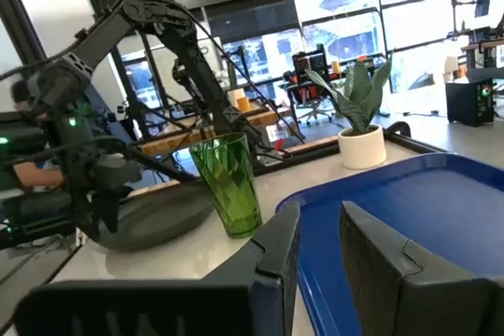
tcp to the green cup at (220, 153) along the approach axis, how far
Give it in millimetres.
Counting only the direction the gripper points, the green cup at (220, 153) is ahead of the jaw tips by 341 millimetres.
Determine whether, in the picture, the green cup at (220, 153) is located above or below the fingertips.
The green cup at (220, 153) appears above the fingertips in the picture.
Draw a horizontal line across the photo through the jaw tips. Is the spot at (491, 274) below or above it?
In the photo, the spot at (491, 274) is below the jaw tips.
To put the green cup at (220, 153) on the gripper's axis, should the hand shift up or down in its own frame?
In the gripper's own frame, the vertical direction toward the green cup at (220, 153) is down.
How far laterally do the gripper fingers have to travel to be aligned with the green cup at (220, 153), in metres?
The left-right offset of the green cup at (220, 153) with respect to the end effector is 0.127 metres to the left.
